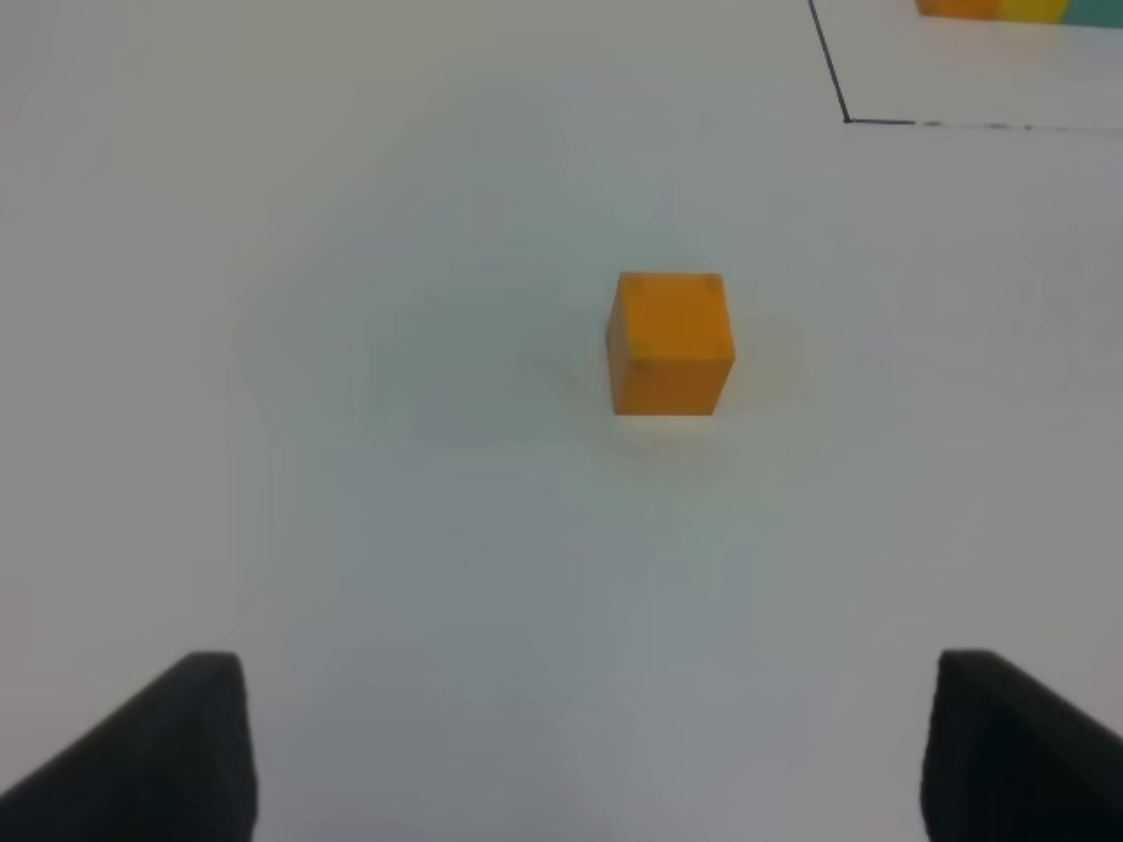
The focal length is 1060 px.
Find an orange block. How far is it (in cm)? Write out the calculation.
Pixel: (672, 355)
Opposite edges: (671, 274), (671, 414)
Apparent size = 414 - 274 = 140 px
Physical size ≈ 5.1 cm
Depth = focal length × physical size / apparent size = 1060 × 5.1 / 140 = 38.6 cm
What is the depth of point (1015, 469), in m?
0.397
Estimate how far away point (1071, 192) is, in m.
0.493
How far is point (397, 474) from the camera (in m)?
0.368
